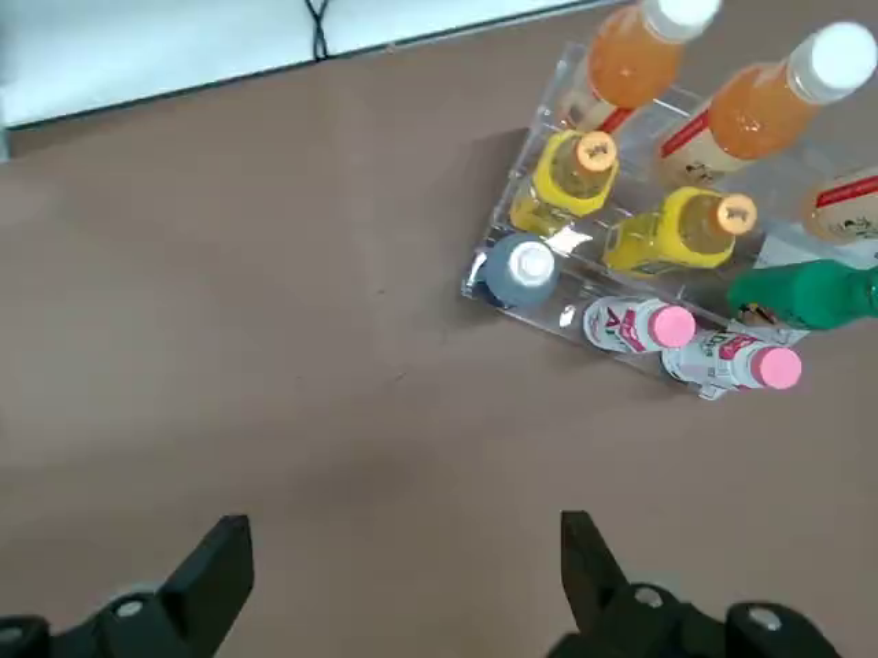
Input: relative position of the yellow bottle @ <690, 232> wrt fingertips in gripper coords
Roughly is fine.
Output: 196 millimetres to the right, then 100 millimetres up, then 257 millimetres forward
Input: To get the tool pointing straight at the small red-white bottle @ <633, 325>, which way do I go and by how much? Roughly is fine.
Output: 198 millimetres to the right, then 17 millimetres up
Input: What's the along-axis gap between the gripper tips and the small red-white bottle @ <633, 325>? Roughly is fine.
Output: 377 millimetres
